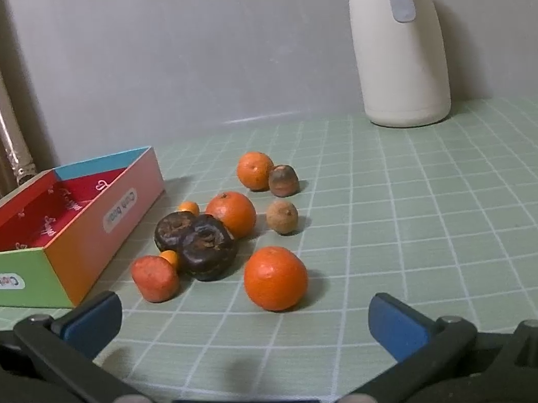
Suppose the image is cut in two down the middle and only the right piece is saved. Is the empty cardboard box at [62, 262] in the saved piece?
no
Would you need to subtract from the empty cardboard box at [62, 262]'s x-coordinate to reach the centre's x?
no
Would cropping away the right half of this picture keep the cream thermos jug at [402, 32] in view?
no
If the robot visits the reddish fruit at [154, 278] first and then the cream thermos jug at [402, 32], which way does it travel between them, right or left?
right
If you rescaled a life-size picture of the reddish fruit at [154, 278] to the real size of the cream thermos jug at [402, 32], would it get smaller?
no
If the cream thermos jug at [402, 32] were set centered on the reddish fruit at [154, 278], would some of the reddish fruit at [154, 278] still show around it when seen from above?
no
